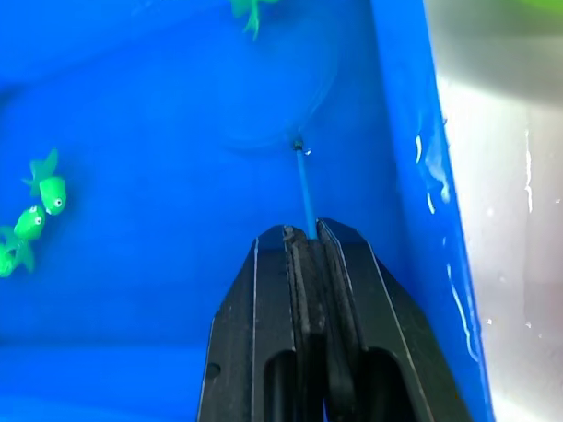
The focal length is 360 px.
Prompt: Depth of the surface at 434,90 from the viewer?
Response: 7.8 centimetres

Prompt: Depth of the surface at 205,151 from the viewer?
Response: 16.4 centimetres

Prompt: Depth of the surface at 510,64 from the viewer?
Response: 14.8 centimetres

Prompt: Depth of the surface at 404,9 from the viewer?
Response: 8.6 centimetres

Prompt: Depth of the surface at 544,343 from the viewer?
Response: 13.7 centimetres

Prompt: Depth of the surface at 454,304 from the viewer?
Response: 7.6 centimetres

